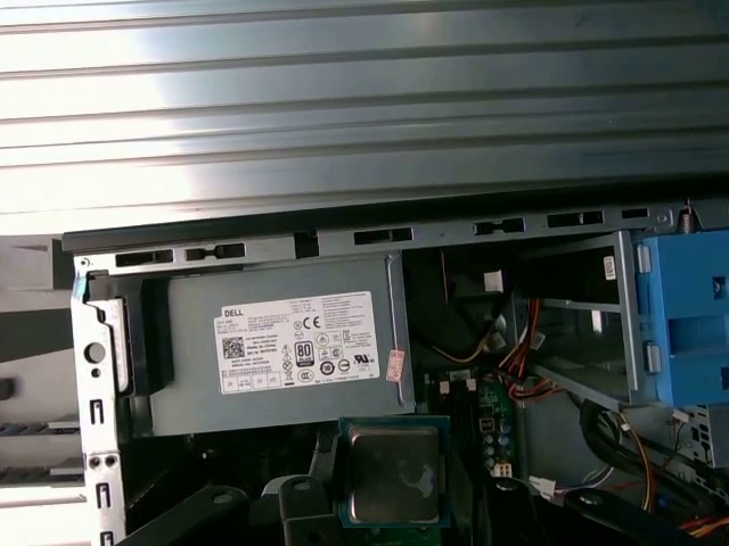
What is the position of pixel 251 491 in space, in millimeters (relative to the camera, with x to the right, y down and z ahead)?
(-91, 170, 357)

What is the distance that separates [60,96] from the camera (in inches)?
14.86

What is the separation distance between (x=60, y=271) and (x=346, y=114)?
10.14 inches

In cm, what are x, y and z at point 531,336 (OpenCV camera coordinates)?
(11.9, 4.1, 32.1)

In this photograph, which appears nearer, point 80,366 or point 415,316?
point 80,366

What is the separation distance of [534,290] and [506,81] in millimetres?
185

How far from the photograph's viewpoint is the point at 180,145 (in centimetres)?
37.9

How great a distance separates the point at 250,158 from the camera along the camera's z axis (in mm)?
380

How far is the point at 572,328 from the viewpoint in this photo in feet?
1.209

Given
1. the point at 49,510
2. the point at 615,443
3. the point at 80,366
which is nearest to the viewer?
the point at 80,366

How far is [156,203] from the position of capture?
14.87 inches

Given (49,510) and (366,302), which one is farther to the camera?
(49,510)

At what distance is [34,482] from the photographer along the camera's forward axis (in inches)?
13.66

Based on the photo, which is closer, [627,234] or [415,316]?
[627,234]

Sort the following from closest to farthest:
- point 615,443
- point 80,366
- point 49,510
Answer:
point 80,366 < point 615,443 < point 49,510

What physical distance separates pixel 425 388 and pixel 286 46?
31.0 centimetres

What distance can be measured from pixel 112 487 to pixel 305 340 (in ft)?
0.357

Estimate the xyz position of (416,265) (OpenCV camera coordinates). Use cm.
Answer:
(4.3, -1.1, 37.3)

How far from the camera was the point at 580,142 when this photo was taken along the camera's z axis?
384 mm

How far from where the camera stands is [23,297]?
1.204 feet

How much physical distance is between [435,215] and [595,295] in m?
0.113

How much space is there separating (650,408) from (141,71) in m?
0.520

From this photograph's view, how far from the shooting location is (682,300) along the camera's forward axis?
21.1 cm
